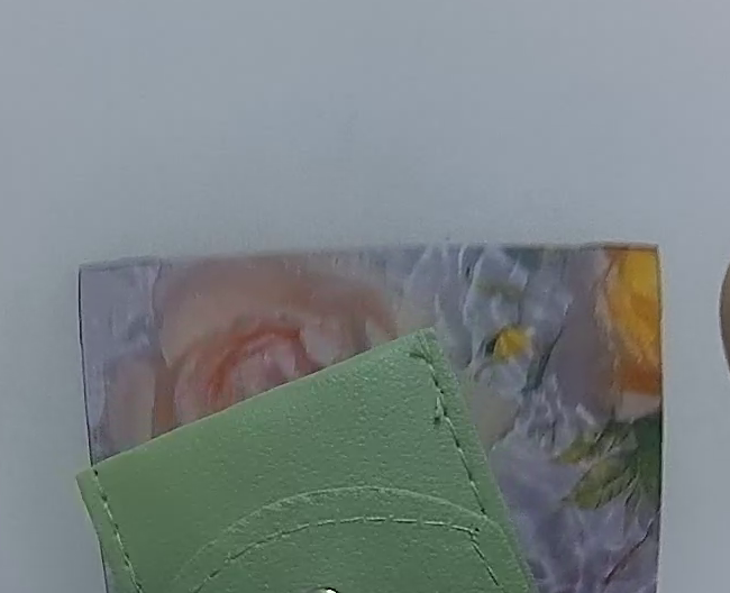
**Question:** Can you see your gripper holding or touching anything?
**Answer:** No, no gripper fingers can be clearly seen holding or touching anything.

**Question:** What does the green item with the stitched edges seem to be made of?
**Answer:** Leather or imitation leather

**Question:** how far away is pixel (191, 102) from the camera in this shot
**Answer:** Close to 33.0 cm.

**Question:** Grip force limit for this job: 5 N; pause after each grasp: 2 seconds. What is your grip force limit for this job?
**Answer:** 5 N

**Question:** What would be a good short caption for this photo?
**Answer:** Stitched green case over a floral print

